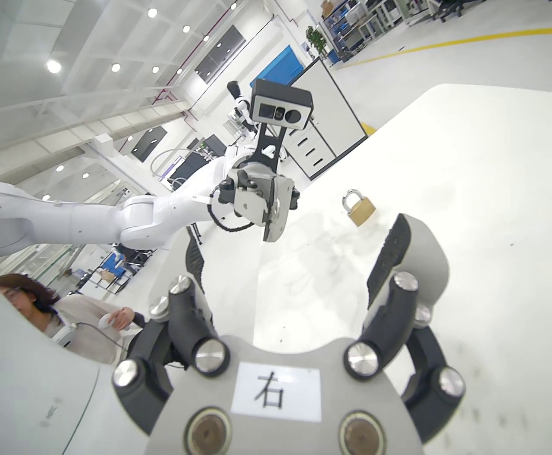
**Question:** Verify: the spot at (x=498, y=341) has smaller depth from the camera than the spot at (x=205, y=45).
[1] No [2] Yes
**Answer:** [2]

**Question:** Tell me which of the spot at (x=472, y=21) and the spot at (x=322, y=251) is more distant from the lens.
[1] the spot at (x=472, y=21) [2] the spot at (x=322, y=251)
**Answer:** [1]

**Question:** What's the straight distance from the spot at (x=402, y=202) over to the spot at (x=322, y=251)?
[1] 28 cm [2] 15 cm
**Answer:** [2]

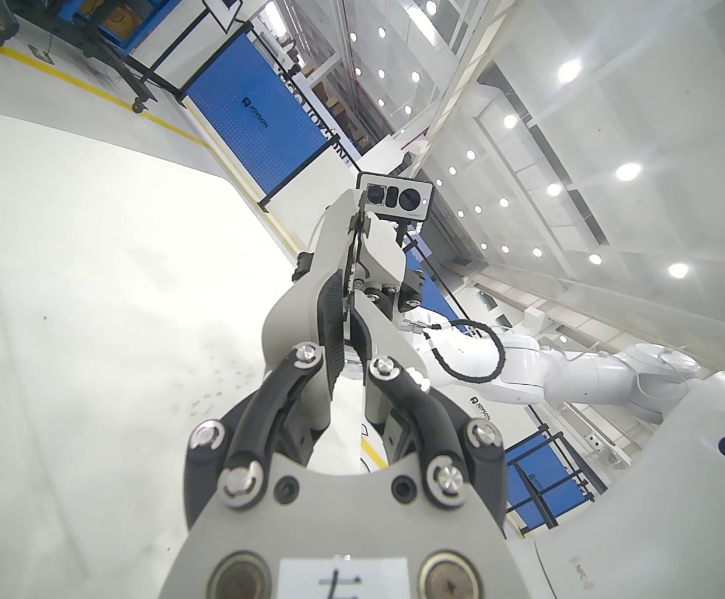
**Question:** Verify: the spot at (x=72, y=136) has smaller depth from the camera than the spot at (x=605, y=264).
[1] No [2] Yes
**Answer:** [2]

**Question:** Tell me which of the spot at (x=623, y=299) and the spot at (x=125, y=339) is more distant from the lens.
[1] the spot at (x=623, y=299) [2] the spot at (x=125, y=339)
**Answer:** [1]

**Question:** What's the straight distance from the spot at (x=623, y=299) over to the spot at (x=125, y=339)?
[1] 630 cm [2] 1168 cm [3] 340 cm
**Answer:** [1]

